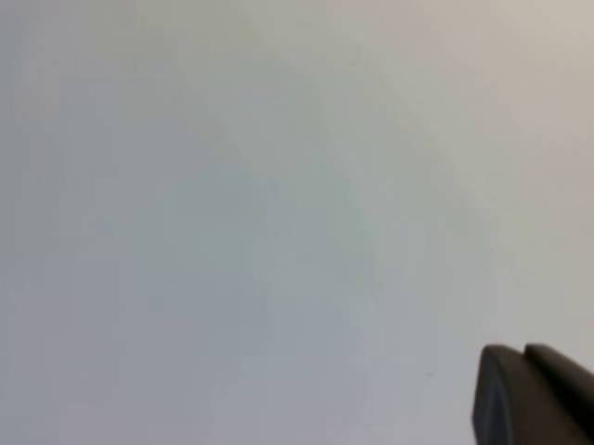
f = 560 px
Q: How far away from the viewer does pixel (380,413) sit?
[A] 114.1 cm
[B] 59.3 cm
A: [B]
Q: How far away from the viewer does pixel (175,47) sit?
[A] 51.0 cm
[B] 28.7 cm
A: [A]
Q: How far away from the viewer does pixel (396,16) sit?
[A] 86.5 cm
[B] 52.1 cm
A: [B]
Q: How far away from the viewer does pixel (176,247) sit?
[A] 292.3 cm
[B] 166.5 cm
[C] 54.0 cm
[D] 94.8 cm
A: [C]
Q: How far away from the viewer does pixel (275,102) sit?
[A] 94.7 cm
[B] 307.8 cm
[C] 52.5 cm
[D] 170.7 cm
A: [C]
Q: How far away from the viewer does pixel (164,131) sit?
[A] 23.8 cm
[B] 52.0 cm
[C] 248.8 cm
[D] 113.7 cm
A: [B]
